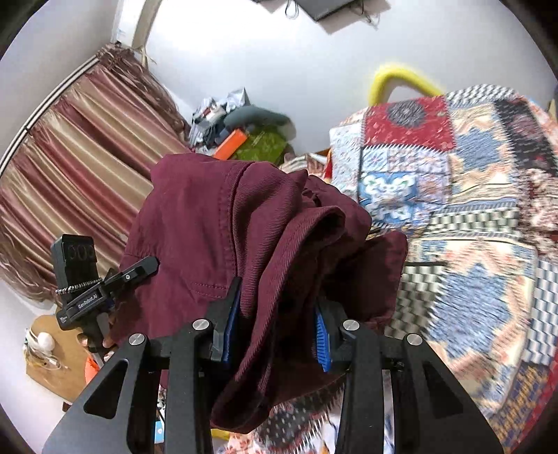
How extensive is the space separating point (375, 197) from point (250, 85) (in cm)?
144.1

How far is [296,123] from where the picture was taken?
1516 millimetres

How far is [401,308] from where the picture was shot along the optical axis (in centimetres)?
28.1

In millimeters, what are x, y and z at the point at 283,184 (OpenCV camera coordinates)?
(6, -24, 111)

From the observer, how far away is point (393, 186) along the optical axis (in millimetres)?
401

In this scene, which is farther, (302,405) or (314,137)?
(314,137)

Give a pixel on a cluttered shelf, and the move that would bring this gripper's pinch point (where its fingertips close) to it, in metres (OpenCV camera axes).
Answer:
(244,136), offset (-0.193, -0.684, 1.247)

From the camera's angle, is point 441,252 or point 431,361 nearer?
point 431,361

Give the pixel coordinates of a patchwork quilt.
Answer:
(470, 217)

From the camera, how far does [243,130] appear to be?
1.40 metres

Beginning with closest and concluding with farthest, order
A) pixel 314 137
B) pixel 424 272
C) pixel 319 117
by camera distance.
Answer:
pixel 424 272 < pixel 319 117 < pixel 314 137

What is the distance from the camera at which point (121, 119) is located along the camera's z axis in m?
1.34

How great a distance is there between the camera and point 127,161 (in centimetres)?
145.4

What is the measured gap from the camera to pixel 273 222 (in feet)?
0.31

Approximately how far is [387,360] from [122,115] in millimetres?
2144

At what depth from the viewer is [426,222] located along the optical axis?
13.77 inches

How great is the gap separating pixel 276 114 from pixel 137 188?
1245 mm

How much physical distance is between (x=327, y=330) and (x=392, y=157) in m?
0.47

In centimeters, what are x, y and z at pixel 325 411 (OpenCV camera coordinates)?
(8.6, 28.8, 24.7)
